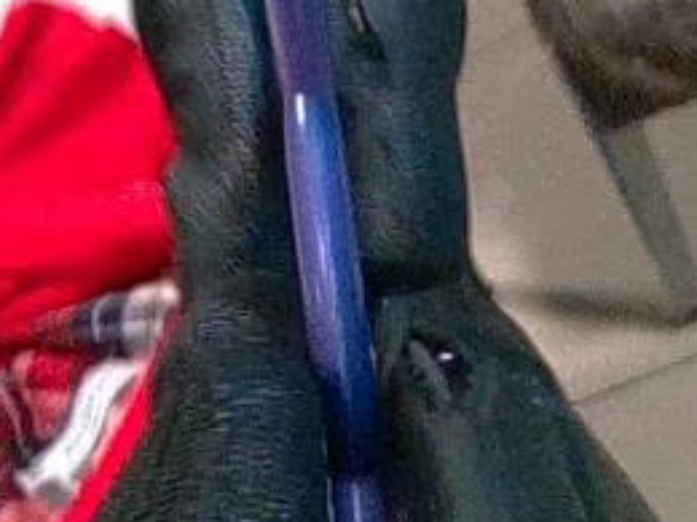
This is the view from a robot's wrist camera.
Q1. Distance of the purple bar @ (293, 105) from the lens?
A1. 84 millimeters

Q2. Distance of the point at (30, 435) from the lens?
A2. 362 millimeters

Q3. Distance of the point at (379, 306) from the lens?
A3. 88 millimeters

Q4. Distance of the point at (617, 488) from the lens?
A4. 67 millimeters

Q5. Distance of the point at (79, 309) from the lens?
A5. 377 millimeters

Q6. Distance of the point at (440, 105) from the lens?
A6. 102 millimeters

